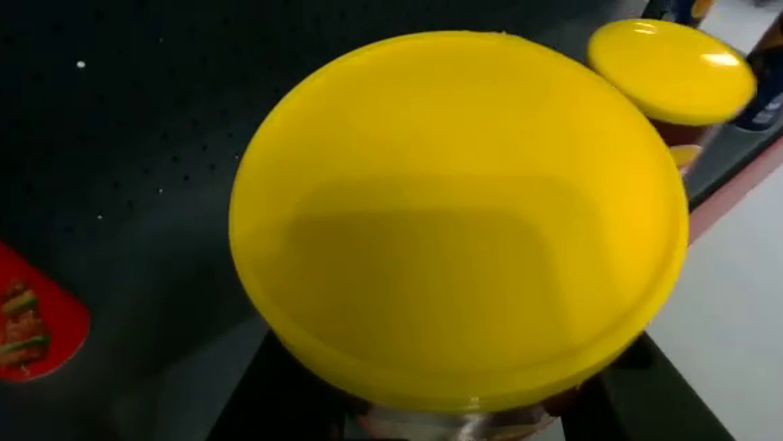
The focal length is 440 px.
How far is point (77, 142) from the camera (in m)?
0.32
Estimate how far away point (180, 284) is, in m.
0.35
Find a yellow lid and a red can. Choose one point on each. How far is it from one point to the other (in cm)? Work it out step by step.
Yellow lid: at (686, 79), depth ≈ 18.8 cm
Red can: at (34, 319), depth ≈ 27.8 cm
Difference in the image plane ≈ 38.1 cm
Depth difference = 27.8 - 18.8 = 9.0 cm
Distance = sqrt(difference in the image plane^2 + depth difference^2) = sqrt(38.1^2 + 9.0^2) = 39.1 cm
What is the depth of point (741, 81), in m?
0.19
